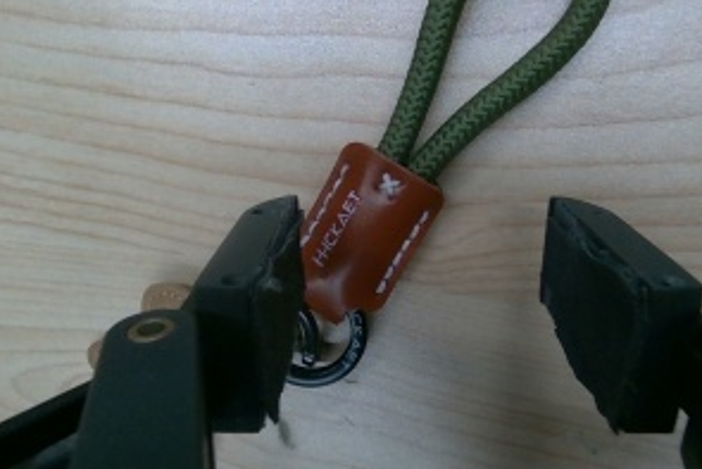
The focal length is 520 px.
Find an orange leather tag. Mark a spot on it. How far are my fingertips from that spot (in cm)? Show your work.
Where the fingertips would meet: pixel (422, 237), depth ≈ 11.2 cm
Orange leather tag: pixel (377, 205), depth ≈ 11.1 cm
Forward = object depth - fingertip depth = 11.1 - 11.2 = -0.1 cm
Right of the fingertips ≈ -1.0 cm
Down from the fingertips ≈ -0.7 cm
Straight-line distance = sqrt(forward^2 + right^2 + down^2) = sqrt((-0.1)^2 + (-1.0)^2 + (-0.7)^2) = 1.2 cm
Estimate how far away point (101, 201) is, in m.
0.134
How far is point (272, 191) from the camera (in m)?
0.127
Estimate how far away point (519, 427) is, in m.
0.123
